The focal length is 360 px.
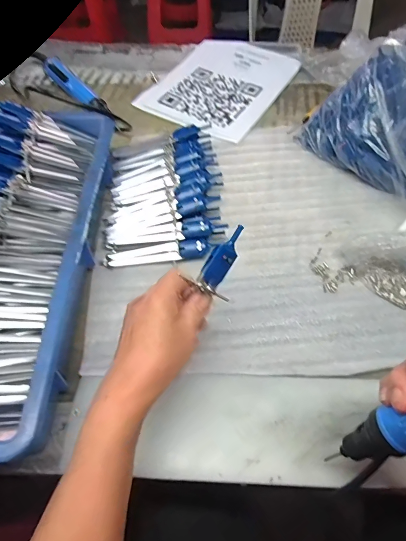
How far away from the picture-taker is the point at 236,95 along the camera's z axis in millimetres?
669

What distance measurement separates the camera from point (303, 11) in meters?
1.109

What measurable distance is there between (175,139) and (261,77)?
290mm

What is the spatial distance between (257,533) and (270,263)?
2.311 feet

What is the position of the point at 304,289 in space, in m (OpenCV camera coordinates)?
(0.119, 0.023, 0.427)

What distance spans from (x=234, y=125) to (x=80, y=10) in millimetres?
1996

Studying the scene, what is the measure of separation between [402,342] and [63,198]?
0.426 meters

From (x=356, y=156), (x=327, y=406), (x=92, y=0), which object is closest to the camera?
(x=327, y=406)

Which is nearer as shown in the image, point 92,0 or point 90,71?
point 90,71

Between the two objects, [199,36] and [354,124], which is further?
[199,36]

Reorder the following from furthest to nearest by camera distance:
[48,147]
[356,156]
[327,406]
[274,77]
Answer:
[274,77] → [356,156] → [48,147] → [327,406]

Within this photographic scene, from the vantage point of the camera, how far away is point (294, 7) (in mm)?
1103

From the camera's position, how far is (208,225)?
0.443m

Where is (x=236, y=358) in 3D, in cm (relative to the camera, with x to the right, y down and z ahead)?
(3.4, 9.0, 37.4)

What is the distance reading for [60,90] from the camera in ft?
2.227

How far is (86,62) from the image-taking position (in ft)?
2.426

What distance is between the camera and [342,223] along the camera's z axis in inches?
19.18

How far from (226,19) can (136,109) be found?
2.249 metres

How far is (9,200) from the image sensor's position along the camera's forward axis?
1.327 feet

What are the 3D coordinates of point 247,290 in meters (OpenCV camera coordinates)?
(0.052, 0.024, 0.422)

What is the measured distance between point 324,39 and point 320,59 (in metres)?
1.776

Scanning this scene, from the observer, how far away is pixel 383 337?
391 millimetres

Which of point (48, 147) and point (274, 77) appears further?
point (274, 77)
